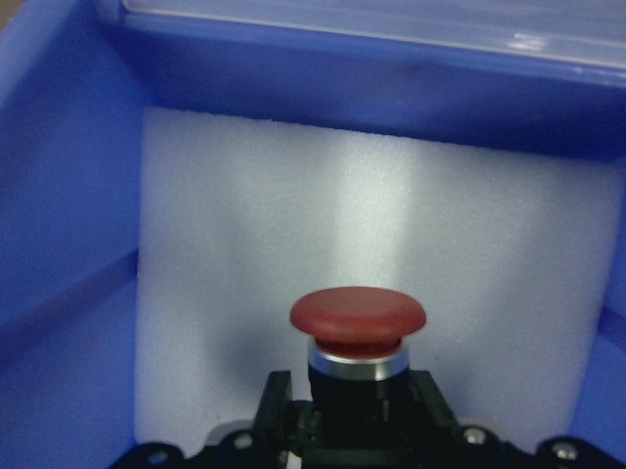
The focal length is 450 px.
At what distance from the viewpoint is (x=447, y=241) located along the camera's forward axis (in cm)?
16.9

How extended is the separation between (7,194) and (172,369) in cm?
10.4

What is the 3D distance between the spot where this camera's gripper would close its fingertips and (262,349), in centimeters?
4.0

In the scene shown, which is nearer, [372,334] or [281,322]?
[372,334]

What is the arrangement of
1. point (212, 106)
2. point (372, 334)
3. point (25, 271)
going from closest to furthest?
point (25, 271), point (372, 334), point (212, 106)

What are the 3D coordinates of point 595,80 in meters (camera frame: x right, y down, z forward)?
(0.076, -0.042, 0.123)

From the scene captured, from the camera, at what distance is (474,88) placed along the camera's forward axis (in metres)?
0.133

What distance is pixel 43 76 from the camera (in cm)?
10.6

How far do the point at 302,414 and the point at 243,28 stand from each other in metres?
0.114

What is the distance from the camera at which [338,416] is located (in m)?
0.134

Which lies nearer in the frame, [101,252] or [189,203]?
[101,252]

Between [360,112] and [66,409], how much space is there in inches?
5.19

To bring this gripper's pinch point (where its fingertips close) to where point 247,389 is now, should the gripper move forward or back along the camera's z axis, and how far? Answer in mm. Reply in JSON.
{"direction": "forward", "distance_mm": 24}

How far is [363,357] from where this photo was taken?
0.438ft

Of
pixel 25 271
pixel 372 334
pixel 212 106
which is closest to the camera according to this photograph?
pixel 25 271

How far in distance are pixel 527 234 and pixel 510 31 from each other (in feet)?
0.246

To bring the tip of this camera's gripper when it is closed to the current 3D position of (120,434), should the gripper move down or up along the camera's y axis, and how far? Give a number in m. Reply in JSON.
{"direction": "down", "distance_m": 0.020}

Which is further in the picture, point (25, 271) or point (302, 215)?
point (302, 215)

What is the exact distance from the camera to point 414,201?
0.547 feet

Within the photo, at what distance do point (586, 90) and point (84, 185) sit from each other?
14.4 centimetres

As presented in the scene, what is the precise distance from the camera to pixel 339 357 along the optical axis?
0.439 feet

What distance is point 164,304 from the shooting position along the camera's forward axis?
0.177m

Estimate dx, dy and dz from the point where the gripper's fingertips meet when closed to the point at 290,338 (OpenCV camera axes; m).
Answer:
(-0.021, -0.017, 0.019)

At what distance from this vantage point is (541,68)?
0.122m

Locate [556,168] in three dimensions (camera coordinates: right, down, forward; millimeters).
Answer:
(86, -24, 163)

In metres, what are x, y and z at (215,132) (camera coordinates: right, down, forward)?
(-0.036, -0.037, 0.165)
